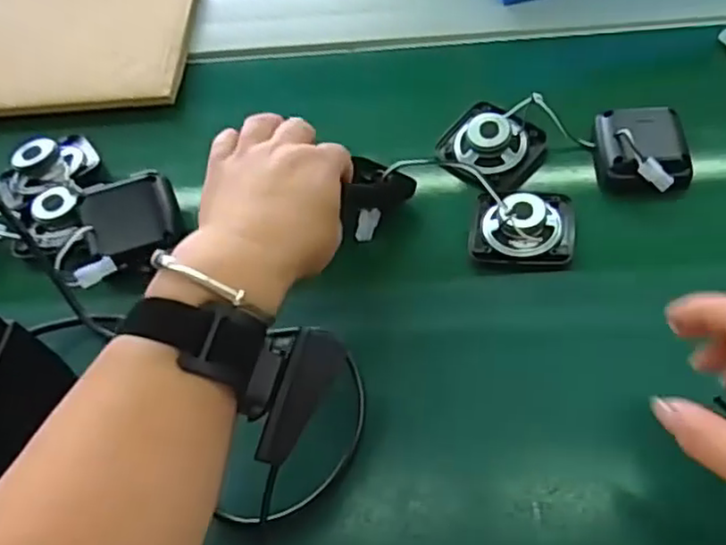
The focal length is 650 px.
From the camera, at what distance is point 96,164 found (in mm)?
555

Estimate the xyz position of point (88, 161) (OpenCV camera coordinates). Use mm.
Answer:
(-211, -85, 567)

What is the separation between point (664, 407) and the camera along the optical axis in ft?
0.920

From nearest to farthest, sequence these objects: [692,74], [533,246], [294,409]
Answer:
[294,409]
[533,246]
[692,74]

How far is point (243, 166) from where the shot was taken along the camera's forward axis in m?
0.375

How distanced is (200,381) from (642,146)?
33.6 cm

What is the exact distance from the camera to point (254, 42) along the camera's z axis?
26.05 inches

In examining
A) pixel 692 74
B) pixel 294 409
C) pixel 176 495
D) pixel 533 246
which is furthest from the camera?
pixel 692 74

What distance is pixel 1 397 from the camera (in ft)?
1.261

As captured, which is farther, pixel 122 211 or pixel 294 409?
pixel 122 211

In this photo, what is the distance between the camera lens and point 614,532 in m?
0.378

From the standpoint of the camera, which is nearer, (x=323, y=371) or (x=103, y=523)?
(x=103, y=523)

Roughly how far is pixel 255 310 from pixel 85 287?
210 mm

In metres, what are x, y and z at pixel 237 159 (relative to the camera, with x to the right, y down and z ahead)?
(-0.066, -0.061, 0.385)

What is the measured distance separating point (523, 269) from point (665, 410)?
17.5cm

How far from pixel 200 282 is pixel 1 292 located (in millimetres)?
333

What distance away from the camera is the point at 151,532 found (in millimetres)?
272

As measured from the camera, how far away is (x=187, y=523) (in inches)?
11.39

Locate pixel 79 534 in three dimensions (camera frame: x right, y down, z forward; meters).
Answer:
(-0.103, 0.097, 0.252)

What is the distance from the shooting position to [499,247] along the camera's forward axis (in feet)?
1.456

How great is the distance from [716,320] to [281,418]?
0.699ft

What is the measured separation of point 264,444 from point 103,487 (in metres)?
0.080

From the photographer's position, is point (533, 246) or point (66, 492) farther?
point (533, 246)
